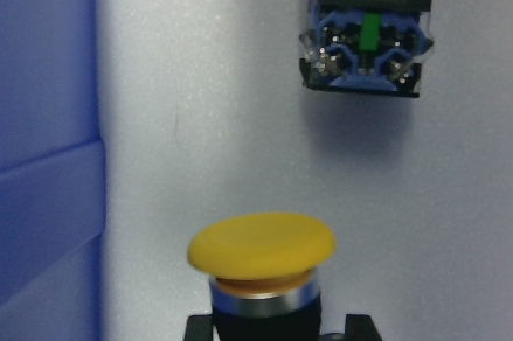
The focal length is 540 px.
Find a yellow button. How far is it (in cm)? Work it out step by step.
Position in the image: (263, 245)
Endpoints: (191, 246), (334, 246)
Apparent span = 334 − 191 = 143 px
Real span ≈ 3.8 cm
Distance from the camera = focal length × real span ÷ apparent span = 540 × 3.8 ÷ 143 = 14.3 cm
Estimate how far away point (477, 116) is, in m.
0.19
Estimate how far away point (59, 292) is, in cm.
16.1
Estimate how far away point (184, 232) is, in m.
0.20
